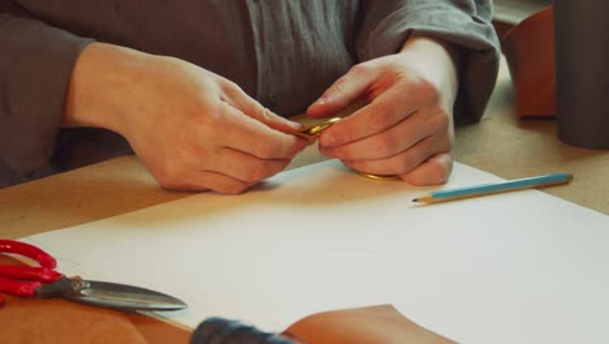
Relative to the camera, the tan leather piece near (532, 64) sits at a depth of 1.5 metres.
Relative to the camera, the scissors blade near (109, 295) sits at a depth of 1.2 metres.
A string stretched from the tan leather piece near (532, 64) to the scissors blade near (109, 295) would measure 0.6 metres.
